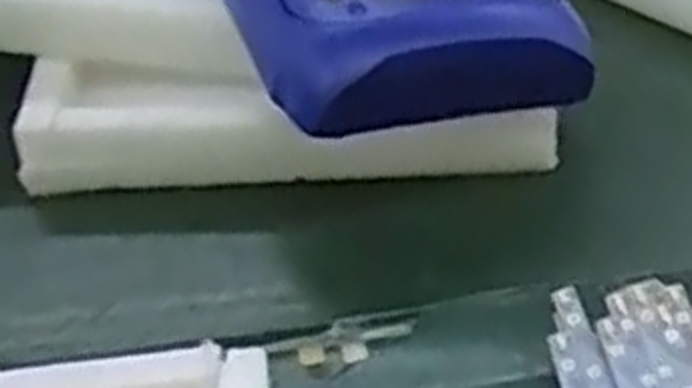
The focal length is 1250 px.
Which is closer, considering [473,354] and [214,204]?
[473,354]

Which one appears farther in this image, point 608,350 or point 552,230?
point 552,230

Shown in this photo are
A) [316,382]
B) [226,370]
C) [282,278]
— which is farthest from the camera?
[282,278]

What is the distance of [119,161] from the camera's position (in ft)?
2.297

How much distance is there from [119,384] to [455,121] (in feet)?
0.741

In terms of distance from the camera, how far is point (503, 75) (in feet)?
2.075

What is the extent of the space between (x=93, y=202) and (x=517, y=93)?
240 mm

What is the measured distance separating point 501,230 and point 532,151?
5.1cm

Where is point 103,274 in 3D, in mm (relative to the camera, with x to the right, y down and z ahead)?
(-122, 41, 650)

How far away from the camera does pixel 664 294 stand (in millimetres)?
545

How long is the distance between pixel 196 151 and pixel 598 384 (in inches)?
10.63

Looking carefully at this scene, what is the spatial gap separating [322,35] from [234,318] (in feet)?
0.483

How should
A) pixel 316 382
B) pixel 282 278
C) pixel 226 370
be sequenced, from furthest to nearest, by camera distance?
pixel 282 278 > pixel 316 382 > pixel 226 370

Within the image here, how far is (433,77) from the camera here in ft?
2.018

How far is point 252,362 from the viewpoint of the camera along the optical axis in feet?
1.709

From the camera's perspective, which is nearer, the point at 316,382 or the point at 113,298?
the point at 316,382

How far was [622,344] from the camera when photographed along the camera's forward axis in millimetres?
538

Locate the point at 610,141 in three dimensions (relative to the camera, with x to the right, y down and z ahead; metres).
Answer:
(0.150, -0.030, 0.702)

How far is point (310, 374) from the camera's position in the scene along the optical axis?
1.866 feet

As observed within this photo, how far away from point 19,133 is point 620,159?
331mm

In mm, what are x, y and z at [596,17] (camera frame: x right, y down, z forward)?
(165, -117, 811)

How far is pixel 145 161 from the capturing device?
0.700 meters

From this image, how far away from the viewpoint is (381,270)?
2.046ft
